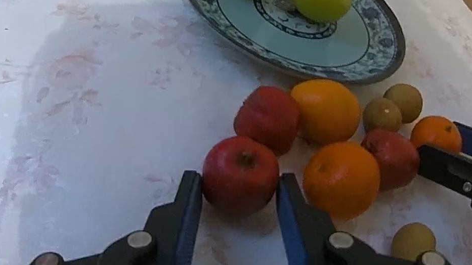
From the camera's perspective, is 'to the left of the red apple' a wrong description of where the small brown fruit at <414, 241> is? yes
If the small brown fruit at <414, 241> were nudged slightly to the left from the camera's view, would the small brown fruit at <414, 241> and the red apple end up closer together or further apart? closer together
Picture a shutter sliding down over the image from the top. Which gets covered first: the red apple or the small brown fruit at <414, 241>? the red apple
